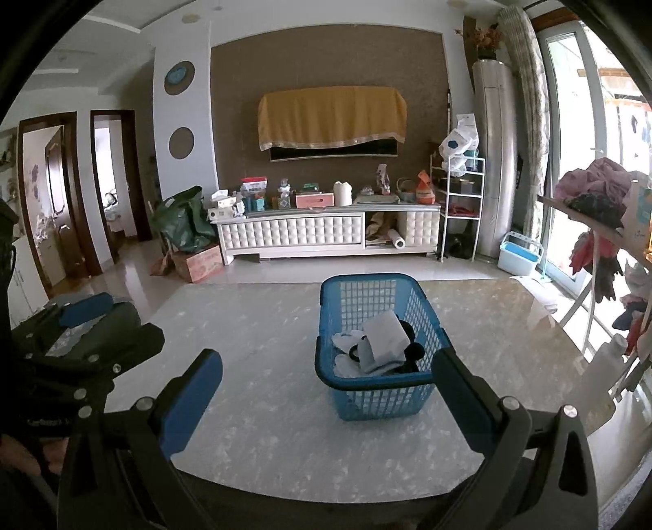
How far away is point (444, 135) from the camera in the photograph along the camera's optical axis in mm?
1706

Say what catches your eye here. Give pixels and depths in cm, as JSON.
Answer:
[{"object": "green bag", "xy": [188, 222], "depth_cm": 162.6}, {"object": "marble table", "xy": [265, 347], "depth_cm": 51.8}, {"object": "folded grey cloth", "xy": [385, 336], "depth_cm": 36.0}, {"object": "blue plastic basket", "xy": [331, 377], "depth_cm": 27.6}, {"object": "white TV cabinet", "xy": [310, 235], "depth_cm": 186.6}]

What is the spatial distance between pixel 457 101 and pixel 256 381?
236.1cm

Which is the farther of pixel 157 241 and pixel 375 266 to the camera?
pixel 157 241

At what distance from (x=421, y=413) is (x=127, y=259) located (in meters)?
3.417

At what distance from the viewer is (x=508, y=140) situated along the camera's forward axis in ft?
4.338

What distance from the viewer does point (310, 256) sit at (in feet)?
6.386

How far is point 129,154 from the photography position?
2370mm

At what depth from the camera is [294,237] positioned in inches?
73.89

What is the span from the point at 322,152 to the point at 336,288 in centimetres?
167.2

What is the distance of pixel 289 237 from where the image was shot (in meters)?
1.878

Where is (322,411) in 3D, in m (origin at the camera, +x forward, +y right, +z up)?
(0.371, -0.009, -0.221)

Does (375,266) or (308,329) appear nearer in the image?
(308,329)

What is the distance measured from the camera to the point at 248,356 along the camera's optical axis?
1.615 ft

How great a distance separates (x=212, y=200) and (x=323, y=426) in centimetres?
180.0

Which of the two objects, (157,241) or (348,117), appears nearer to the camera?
(348,117)

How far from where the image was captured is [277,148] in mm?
1820

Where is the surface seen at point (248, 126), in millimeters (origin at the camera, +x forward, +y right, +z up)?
(1779, -679, 1278)
